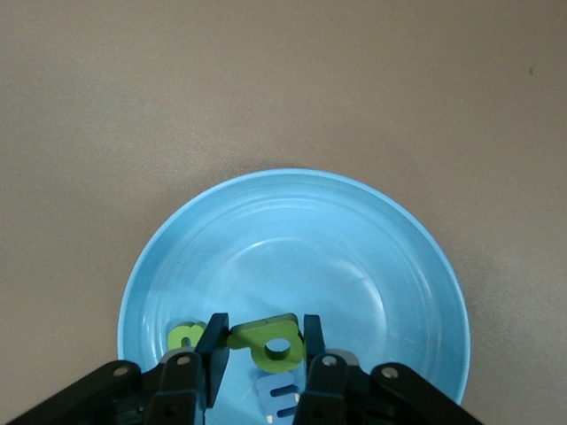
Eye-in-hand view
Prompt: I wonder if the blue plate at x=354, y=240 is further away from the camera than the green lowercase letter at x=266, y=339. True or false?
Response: True

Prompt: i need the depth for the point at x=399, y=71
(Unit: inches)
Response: 8.5

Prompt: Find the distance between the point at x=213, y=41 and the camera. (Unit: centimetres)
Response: 21.8

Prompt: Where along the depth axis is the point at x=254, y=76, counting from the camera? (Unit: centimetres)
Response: 21.8

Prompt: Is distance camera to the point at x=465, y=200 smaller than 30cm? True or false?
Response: True

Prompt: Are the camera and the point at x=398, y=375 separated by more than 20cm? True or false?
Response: False

